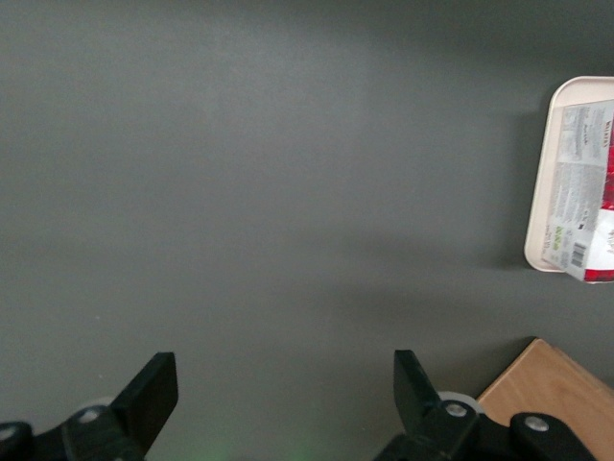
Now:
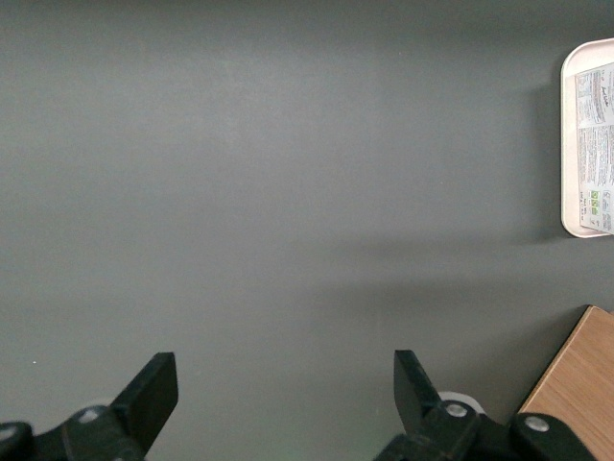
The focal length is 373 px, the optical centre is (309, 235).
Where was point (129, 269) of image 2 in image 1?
[87, 222]
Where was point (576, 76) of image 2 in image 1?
[564, 108]
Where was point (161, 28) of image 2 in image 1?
out of view
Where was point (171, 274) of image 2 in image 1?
[129, 234]
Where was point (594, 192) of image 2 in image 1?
[559, 228]
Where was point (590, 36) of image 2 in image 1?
[585, 70]
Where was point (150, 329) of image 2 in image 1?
[100, 286]
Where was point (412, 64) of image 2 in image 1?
[403, 66]
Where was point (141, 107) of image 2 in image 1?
[122, 59]
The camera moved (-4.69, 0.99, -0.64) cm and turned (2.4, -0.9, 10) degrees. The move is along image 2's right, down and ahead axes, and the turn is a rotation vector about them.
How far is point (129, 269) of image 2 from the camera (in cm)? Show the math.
Match in image 1: (87, 222)
Lens distortion: small
With the camera's turn undone = (87, 222) rotated by (-2.4, 0.9, -10) degrees = (97, 276)
Shift in x = 97 − 129 = -32 px
Pixels from centre = 97 − 309 = -212 px
Depth = (focal length × move right − pixels from centre × move ahead) ÷ shift = (373 × (-4.69) − (-212) × (-0.64)) ÷ (-32) = (-1749.37 − 135.68) ÷ (-32) = -1885.05 ÷ (-32) = 58.9 cm
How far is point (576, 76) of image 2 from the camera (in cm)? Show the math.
Match in image 1: (564, 108)
Lens distortion: small
With the camera's turn undone = (564, 108) rotated by (-2.4, 0.9, -10) degrees = (544, 82)
Shift in x = 544 − 576 = -32 px
Pixels from centre = 544 − 309 = 235 px
Depth = (focal length × move right − pixels from centre × move ahead) ÷ shift = (373 × (-4.69) − 235 × (-0.64)) ÷ (-32) = (-1749.37 − (-150.4)) ÷ (-32) = -1598.97 ÷ (-32) = 50.0 cm
